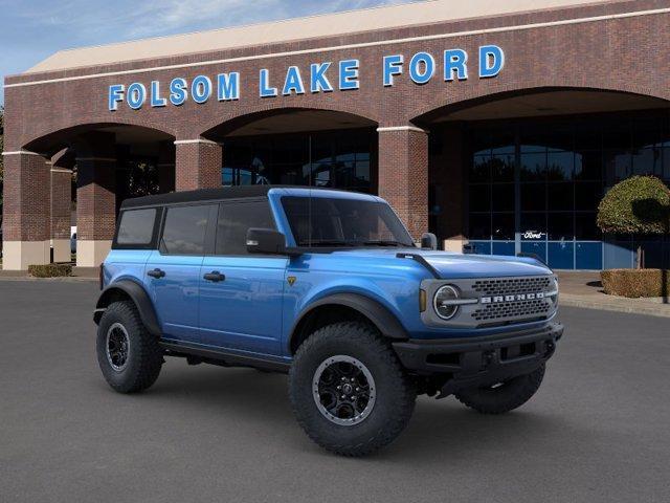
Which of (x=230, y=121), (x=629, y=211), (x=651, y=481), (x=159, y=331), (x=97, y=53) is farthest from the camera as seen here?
(x=97, y=53)

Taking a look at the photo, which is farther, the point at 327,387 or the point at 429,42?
the point at 429,42

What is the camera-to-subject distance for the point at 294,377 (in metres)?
5.86

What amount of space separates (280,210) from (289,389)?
160 centimetres

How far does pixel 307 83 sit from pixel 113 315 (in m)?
21.4

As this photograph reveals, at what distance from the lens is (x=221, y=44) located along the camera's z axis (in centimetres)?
3356

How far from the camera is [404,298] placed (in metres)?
5.48

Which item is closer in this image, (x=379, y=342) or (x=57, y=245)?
(x=379, y=342)

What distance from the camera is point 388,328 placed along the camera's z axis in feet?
17.9

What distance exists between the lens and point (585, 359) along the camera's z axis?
34.1 ft

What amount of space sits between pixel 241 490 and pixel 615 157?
31.1 m

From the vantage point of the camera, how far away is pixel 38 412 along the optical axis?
278 inches

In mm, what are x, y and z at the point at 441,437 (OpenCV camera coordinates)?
(864, 1511, 6242)

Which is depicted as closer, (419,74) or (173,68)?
(419,74)

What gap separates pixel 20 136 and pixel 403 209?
64.8 feet

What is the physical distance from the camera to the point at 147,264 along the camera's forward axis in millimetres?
7770

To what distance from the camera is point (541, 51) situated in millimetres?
24312

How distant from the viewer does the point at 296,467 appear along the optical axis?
540cm

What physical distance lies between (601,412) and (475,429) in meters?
1.47

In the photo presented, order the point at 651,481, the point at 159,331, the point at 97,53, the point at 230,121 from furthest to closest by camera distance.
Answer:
the point at 97,53, the point at 230,121, the point at 159,331, the point at 651,481

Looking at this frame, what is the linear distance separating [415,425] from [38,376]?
4.71 metres

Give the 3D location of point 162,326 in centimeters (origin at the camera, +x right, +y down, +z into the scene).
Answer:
(-168, 73, 750)

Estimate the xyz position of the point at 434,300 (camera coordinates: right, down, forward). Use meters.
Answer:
(0.71, 0.34, 5.42)
